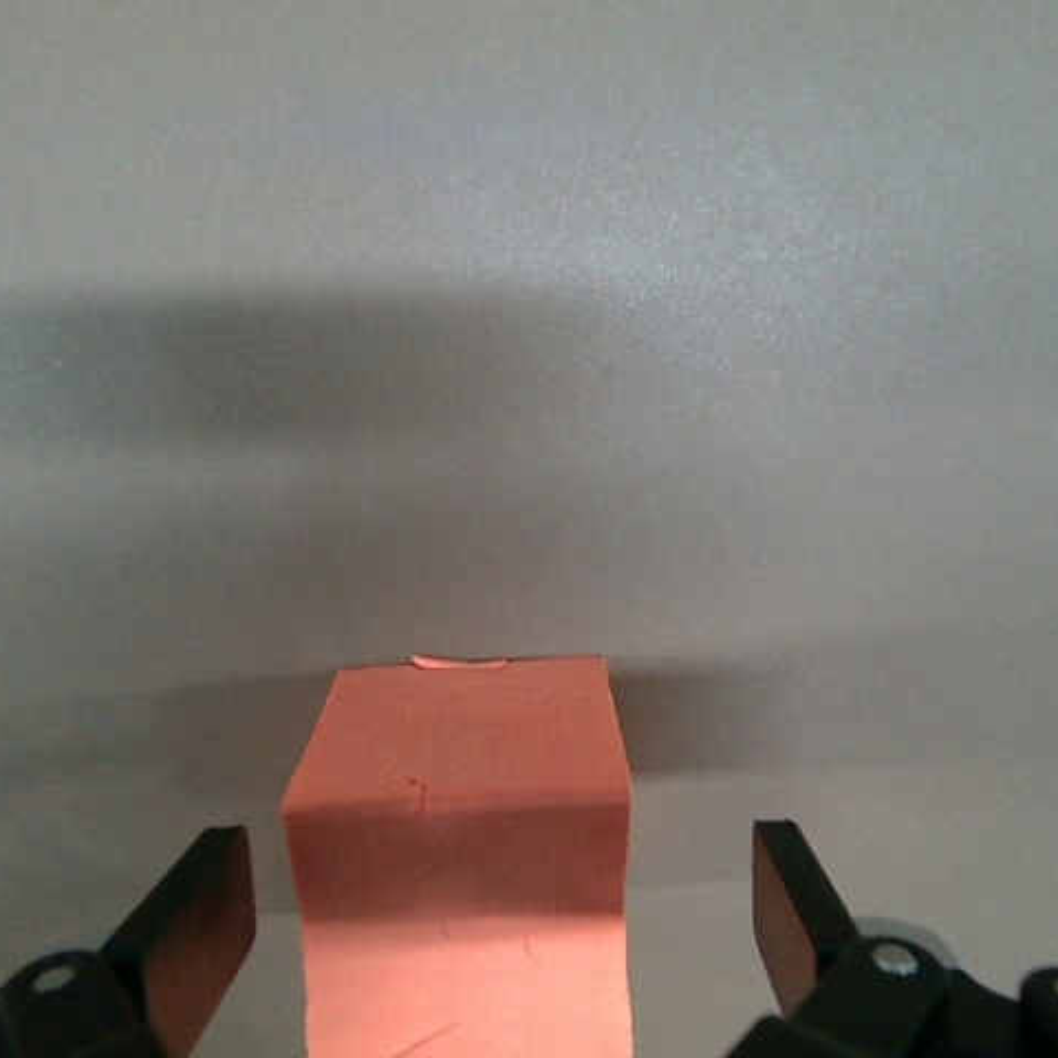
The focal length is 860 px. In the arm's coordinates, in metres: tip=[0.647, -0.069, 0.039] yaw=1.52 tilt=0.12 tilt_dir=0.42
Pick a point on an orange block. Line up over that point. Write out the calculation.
Orange block: at (455, 805)
Where the gripper would land: (504, 842)
Gap right in the image ≈ -0.007 m
Gap up in the image ≈ 0.020 m
Image right, in the arm's axes = (cos(yaw), sin(yaw)) = (cos(1.52), sin(1.52)) = (0.051, 0.999)
Image up, in the arm's axes = (-sin(yaw), cos(yaw)) = (-0.999, 0.051)
Move = gap right × image right + gap up × image up = -0.007 × (0.051, 0.999) + 0.020 × (-0.999, 0.051) = (-0.020, -0.006) m
Goal = tip + move = (0.647, -0.069) + (-0.020, -0.006) = (0.627, -0.075) m
Distance to move = √((-0.020)² + (-0.006)²) = 0.021 m
Lined up before the move (within 0.02 m)? 0.021 ≥ 0.02, so no
